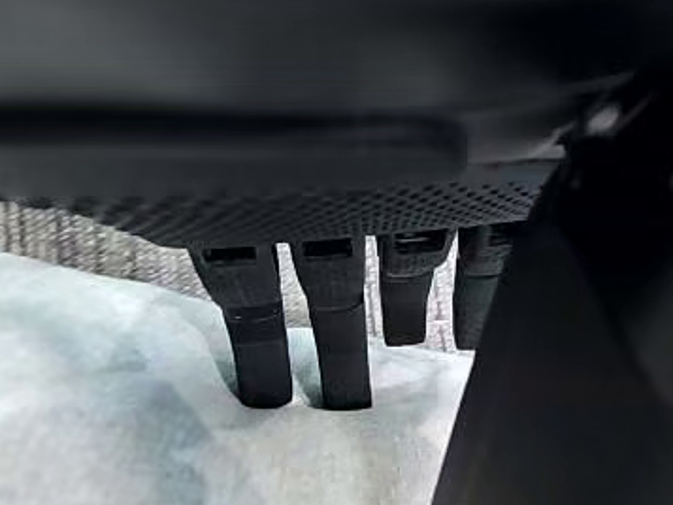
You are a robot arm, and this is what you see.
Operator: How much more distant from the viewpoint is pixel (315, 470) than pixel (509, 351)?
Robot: about 73 mm
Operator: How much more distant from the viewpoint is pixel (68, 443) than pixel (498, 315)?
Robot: about 73 mm
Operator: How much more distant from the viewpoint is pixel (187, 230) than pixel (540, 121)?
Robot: about 24 mm
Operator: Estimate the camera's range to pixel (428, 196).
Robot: about 79 mm
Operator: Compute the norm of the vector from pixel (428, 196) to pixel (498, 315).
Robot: about 20 mm
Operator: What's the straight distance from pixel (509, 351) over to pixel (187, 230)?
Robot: about 49 mm
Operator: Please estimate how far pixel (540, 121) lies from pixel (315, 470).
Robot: about 106 mm
